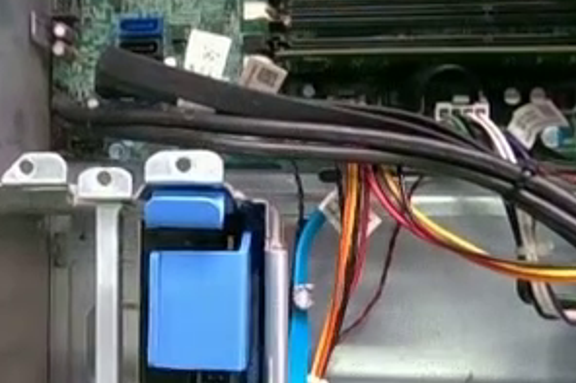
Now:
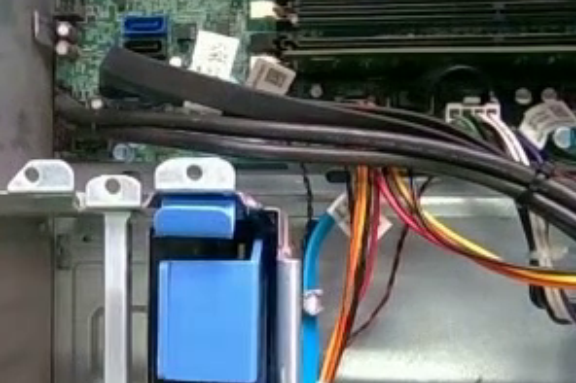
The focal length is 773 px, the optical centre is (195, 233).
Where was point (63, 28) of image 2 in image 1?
[59, 29]
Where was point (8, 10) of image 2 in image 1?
[6, 10]
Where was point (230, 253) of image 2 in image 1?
[219, 244]
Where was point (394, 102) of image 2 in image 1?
[384, 101]
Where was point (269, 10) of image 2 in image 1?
[262, 11]
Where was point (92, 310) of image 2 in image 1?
[87, 307]
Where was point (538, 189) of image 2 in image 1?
[524, 186]
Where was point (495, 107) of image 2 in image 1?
[484, 107]
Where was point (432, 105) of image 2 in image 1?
[422, 105]
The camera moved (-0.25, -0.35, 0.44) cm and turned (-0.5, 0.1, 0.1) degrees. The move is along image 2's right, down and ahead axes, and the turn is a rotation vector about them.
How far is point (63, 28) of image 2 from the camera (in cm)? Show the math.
Match in image 1: (59, 29)
Lens distortion: small
With the camera's turn undone = (59, 29) rotated by (0.5, -0.1, -0.1) degrees = (57, 22)
Shift in x = 57 − 63 = -6 px, too small to triangulate
Estimated depth ≈ 30.0 cm
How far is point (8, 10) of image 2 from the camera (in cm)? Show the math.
Match in image 1: (6, 10)
Lens distortion: small
With the camera's turn undone = (6, 10) rotated by (0.5, -0.1, -0.1) degrees = (4, 3)
Shift in y = 3 − 10 = -7 px, too small to triangulate
Estimated depth ≈ 26.7 cm
